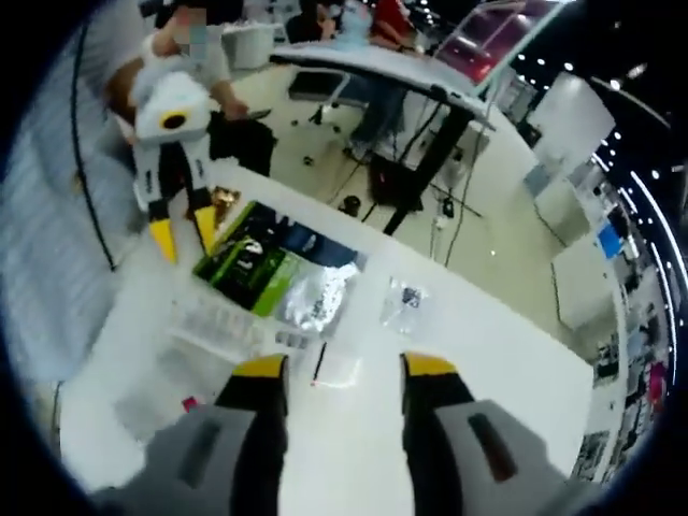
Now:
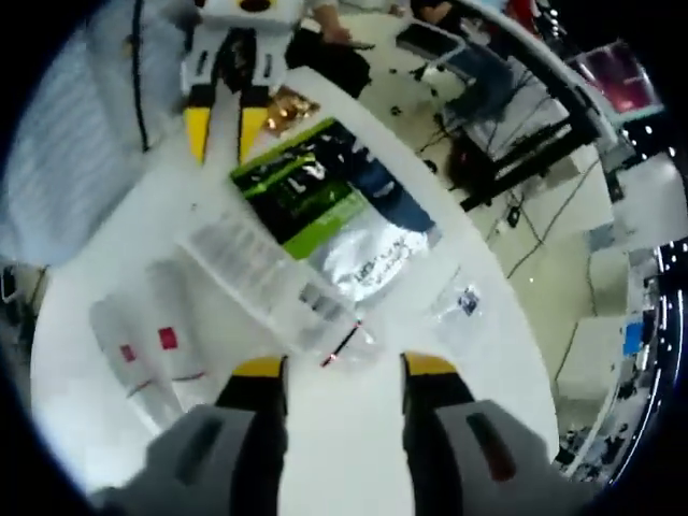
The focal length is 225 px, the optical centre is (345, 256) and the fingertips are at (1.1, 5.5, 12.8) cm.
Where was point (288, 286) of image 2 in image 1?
[265, 337]
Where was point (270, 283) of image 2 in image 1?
[251, 339]
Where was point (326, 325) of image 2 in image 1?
[302, 353]
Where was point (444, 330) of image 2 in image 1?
[400, 326]
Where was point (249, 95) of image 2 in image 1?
[195, 198]
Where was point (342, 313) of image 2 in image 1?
[311, 342]
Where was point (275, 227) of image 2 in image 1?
[241, 299]
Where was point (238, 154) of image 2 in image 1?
[202, 247]
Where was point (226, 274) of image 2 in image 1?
[217, 344]
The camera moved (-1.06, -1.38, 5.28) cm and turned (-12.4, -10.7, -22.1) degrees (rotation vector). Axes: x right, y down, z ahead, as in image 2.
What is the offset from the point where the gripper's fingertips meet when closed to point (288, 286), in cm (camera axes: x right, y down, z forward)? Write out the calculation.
Match in image 1: (265, 337)
Lens distortion: too large to triangulate
Depth: about 13.6 cm
Right of the camera = (x - centre x) * depth / focal length = (288 - 345) * 13.6 / 225 = -3.4 cm
Down from the camera = (y - centre y) * depth / focal length = (286 - 256) * 13.6 / 225 = 1.8 cm
From the fingertips = (right, down, depth) - fingertips = (-3.4, 1.8, 13.6) - (1.1, 5.5, 12.8) = (-4.5, -3.7, 0.8) cm
If I closed now, would that point be between the fingertips? no
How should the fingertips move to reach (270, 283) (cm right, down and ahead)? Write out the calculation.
Match in image 1: (251, 339)
Lens distortion: too large to triangulate
Depth: about 13.5 cm
Right of the camera: about -4.7 cm
Down from the camera: about 1.7 cm
From the fingertips = (right, down, depth) - fingertips = (-4.7, 1.7, 13.5) - (1.1, 5.5, 12.8) = (-5.8, -3.8, 0.7) cm
If I closed now, would that point be between the fingertips? no
